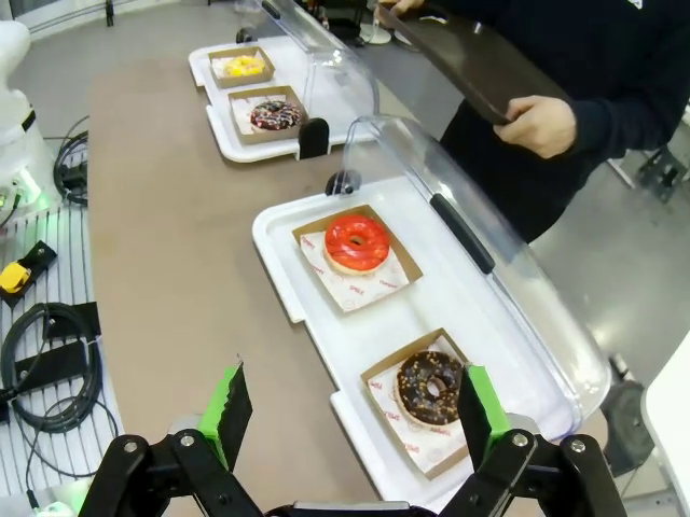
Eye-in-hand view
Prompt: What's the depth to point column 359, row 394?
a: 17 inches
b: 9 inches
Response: a: 17 inches

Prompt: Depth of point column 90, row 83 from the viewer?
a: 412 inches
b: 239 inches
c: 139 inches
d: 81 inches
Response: d: 81 inches

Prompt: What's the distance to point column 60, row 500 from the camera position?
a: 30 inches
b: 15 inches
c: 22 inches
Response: b: 15 inches

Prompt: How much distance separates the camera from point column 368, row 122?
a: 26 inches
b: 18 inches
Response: b: 18 inches

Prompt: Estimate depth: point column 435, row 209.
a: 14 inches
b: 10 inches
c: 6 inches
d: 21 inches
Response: a: 14 inches

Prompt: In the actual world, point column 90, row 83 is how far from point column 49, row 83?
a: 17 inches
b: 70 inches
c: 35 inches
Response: a: 17 inches

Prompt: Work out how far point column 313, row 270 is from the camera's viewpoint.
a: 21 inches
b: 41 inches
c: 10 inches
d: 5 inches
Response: a: 21 inches

